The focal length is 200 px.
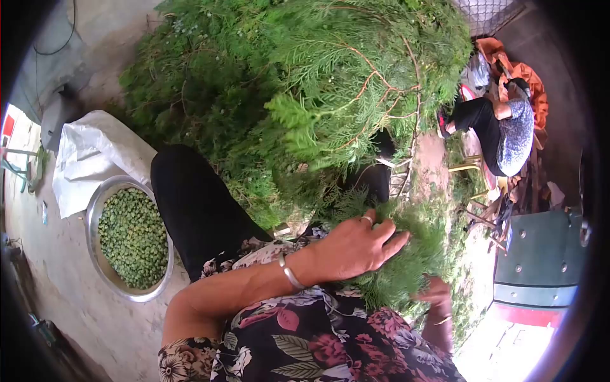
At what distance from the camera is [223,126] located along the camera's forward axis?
2.069ft

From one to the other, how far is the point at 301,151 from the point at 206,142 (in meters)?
0.550

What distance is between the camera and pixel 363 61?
158mm

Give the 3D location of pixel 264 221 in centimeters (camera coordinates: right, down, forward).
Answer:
(-11.9, 14.0, 71.4)

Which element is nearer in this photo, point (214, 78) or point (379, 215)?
point (379, 215)

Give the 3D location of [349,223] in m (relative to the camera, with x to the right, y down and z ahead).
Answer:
(0.073, 0.056, 0.261)

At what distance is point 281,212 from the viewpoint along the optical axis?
74.6cm

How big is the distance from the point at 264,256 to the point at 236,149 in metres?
0.426

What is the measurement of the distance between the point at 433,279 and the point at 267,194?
61.8 centimetres

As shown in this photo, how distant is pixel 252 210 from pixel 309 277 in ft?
1.692

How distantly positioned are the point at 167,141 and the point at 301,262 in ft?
2.425

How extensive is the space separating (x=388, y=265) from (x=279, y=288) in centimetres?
15.9

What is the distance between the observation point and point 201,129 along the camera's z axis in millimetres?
677

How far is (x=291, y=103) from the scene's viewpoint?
162 mm

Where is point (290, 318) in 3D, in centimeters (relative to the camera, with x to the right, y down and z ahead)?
(-0.7, 15.1, 18.1)

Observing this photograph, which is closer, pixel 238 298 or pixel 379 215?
pixel 238 298

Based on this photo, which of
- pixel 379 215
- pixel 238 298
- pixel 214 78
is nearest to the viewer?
pixel 238 298

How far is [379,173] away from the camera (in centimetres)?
37.4

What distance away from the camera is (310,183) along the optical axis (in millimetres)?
413

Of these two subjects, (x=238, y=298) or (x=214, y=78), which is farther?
(x=214, y=78)

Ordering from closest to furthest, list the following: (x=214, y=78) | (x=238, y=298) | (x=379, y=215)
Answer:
(x=238, y=298)
(x=379, y=215)
(x=214, y=78)

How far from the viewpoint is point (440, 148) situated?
1.028m

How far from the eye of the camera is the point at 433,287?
0.755ft
